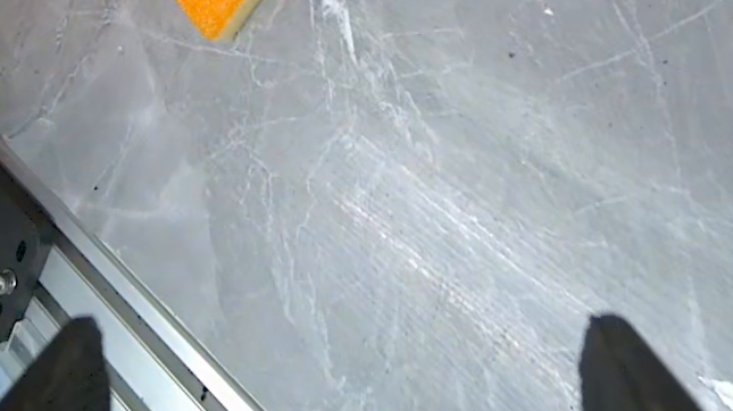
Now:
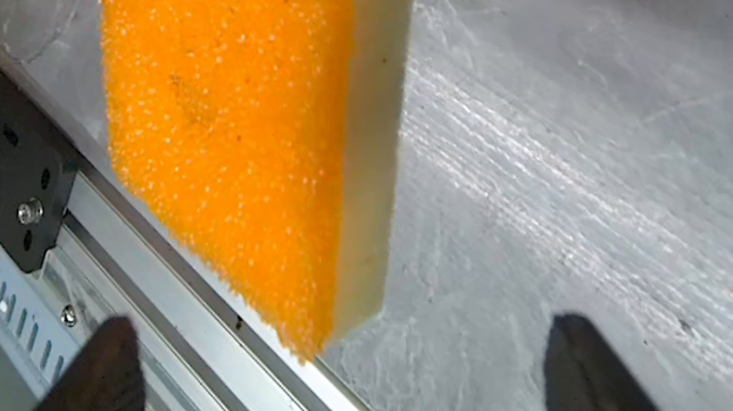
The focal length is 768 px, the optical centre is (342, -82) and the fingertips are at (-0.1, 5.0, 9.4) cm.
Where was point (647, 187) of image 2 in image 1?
[575, 271]
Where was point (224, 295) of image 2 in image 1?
[189, 364]
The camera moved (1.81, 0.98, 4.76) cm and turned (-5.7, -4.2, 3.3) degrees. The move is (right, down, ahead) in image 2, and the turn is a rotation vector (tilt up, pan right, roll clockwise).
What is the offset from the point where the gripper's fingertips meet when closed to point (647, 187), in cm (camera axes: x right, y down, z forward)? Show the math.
Same point in image 1: (575, 271)
Lens distortion: small, but non-square pixels can throw off triangulation
Depth ≈ 23.3 cm
Right of the camera ≈ 9.3 cm
Down from the camera ≈ 7.7 cm
From the fingertips = (right, down, depth) − fingertips = (9.3, 7.7, 23.3) − (-0.1, 5.0, 9.4) = (9.4, 2.7, 13.9) cm
Between the fingers? no
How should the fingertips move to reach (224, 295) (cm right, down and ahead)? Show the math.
Same point in image 1: (189, 364)
Lens distortion: small
Without the rotation = (189, 364) rotated by (5.7, 4.2, -3.3) degrees = (275, 269)
Disparity in x = 275 − 224 = 51 px
Pixels from centre = 275 − 342 = -67 px
Depth = (focal length × move right − pixels from centre × move ahead) / disparity = (768 × 1.81 − (-67) × 4.76) / 51 = (1390.08 − (-318.92)) / 51 = 1709 / 51 = 33.5 cm
Right of the camera ≈ -5.1 cm
Down from the camera ≈ 15.5 cm
From the fingertips = (right, down, depth) − fingertips = (-5.1, 15.5, 33.5) − (-0.1, 5.0, 9.4) = (-5.0, 10.5, 24.1) cm
Between the fingers? no
